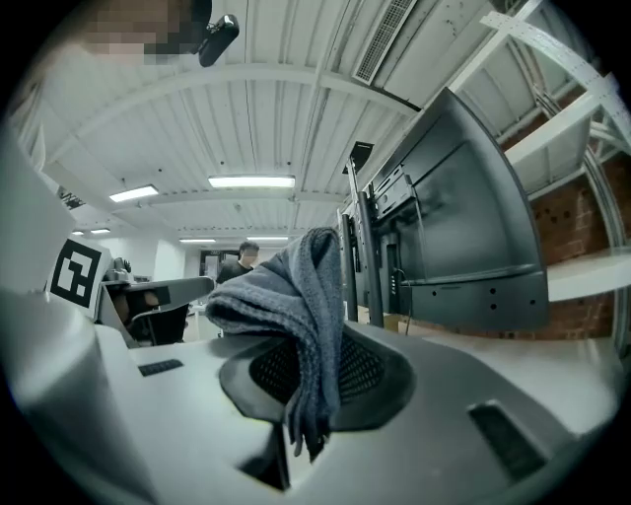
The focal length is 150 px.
- the point at (371, 252) depth value (m): 0.5
- depth to the point at (201, 260) (m): 4.8
- viewer distance to the point at (231, 226) (m): 4.0
- distance camera to the point at (434, 174) (m): 0.3
- the point at (396, 205) camera range (m): 0.4
- distance camera to the point at (327, 149) (m): 1.8
